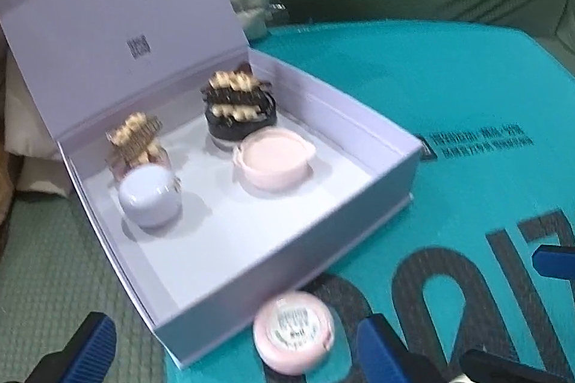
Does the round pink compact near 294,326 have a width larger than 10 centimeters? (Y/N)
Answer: N
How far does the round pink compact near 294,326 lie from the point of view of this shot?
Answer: Looks like 211 millimeters.
